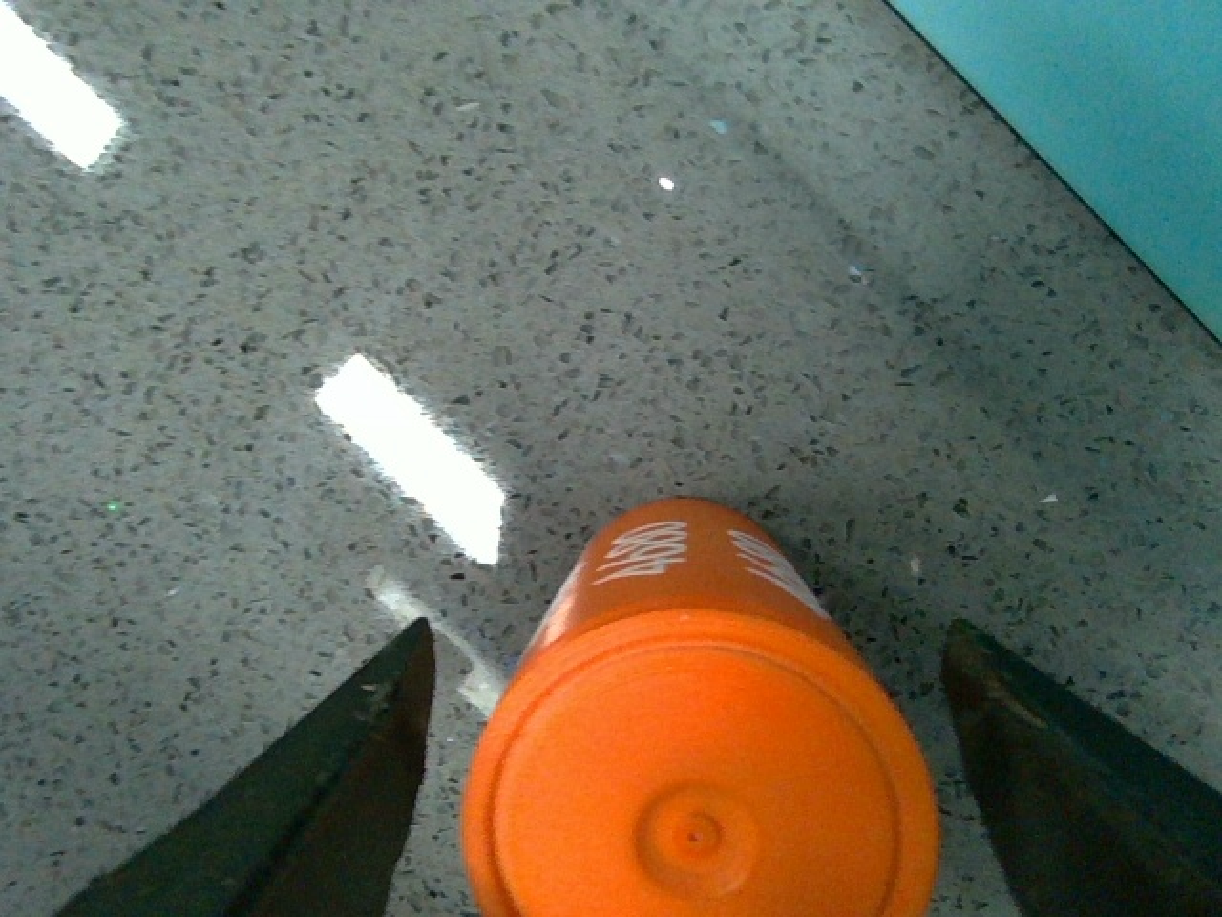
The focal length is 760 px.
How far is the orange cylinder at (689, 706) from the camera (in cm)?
7.0
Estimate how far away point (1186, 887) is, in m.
0.06
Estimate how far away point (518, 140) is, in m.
0.14
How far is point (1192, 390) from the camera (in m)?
0.14
